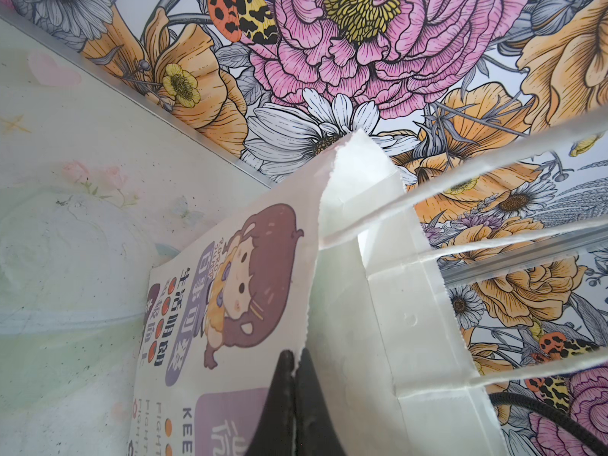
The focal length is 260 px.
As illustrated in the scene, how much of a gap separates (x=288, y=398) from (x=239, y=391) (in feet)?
0.174

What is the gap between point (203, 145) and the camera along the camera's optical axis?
439 mm

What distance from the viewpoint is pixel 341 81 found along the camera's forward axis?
14.84 inches

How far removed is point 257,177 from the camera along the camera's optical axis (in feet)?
1.659

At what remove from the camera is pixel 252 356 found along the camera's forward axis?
0.369 feet

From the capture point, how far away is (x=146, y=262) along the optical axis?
0.301m

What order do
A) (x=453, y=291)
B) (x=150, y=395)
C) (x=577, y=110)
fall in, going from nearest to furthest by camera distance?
(x=150, y=395), (x=577, y=110), (x=453, y=291)

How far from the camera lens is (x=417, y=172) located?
507mm

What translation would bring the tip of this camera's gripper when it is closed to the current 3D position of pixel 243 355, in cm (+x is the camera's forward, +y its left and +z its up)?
(2.2, 2.4, -0.6)

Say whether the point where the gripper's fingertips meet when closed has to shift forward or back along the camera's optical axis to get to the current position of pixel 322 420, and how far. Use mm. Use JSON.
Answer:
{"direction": "back", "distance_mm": 30}

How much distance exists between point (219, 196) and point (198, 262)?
221 mm

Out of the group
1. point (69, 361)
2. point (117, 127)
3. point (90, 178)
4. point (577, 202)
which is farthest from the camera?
point (577, 202)

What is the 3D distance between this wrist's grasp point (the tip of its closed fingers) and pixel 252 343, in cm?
2.7

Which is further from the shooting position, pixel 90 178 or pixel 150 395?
pixel 90 178

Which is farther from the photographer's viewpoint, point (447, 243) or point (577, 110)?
point (447, 243)

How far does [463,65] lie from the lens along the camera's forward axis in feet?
1.170

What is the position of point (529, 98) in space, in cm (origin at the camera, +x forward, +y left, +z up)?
(38.9, -33.8, 18.2)

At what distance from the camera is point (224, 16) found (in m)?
0.319

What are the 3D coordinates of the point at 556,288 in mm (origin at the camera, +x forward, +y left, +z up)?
(633, -600, -135)

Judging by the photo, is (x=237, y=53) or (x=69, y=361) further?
(x=237, y=53)

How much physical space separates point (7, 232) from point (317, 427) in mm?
330

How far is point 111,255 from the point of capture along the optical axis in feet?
0.917

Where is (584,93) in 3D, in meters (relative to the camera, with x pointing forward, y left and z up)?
(0.382, -0.410, 0.184)

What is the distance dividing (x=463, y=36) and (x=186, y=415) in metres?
0.468

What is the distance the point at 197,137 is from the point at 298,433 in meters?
0.460

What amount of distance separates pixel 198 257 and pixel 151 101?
13.08 inches

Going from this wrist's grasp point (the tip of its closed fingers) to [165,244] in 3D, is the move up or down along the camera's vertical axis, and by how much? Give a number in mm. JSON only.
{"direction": "up", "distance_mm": 29}
